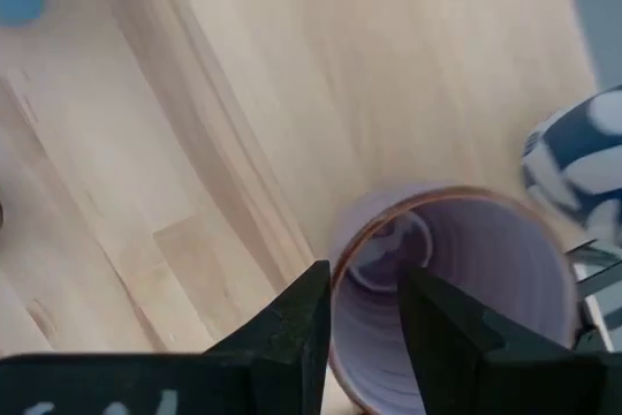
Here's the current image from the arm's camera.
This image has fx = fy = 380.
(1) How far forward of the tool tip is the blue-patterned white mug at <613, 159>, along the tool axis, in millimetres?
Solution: It's 45 mm.
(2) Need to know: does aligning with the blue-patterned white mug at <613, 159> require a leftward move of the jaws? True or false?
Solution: false
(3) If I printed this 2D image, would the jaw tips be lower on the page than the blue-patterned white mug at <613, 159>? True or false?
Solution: True.
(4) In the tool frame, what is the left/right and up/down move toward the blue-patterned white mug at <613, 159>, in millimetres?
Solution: You'd move 97 mm to the right and 24 mm up.
